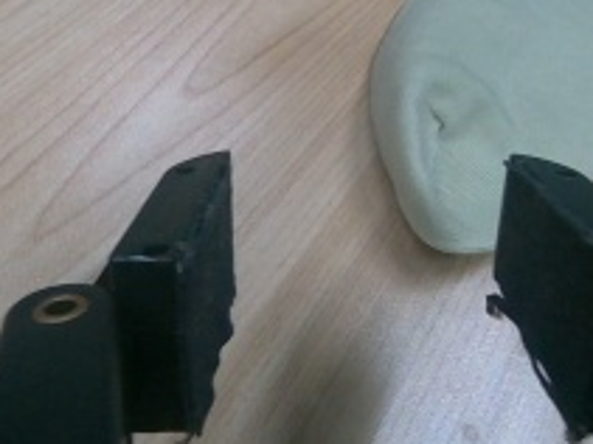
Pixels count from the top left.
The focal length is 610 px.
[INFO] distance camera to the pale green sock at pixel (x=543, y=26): 0.182 m.
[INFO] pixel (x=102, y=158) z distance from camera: 0.138 m.
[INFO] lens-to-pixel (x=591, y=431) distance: 0.078 m.
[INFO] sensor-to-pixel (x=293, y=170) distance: 0.146 m.
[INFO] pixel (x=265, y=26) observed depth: 0.167 m.
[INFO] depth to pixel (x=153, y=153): 0.142 m.
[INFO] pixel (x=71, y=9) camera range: 0.157 m.
